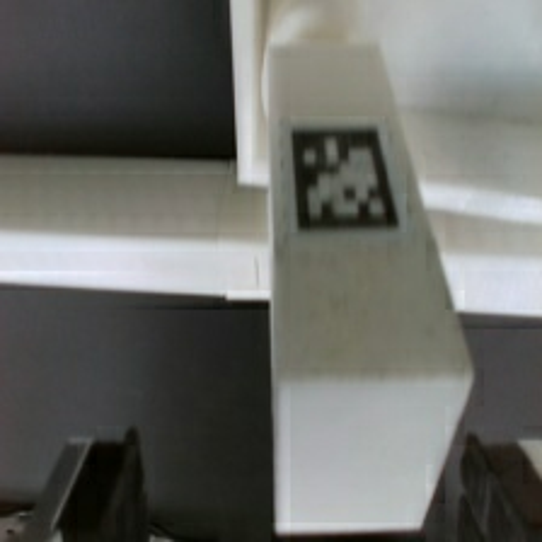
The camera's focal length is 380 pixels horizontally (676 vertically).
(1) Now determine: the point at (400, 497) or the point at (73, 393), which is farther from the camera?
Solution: The point at (73, 393)
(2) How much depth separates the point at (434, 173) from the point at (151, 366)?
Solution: Approximately 5 inches
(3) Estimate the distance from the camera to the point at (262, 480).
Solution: Approximately 13 inches
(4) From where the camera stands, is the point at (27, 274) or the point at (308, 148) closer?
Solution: The point at (308, 148)
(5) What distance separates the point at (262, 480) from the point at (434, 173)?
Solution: Approximately 9 inches
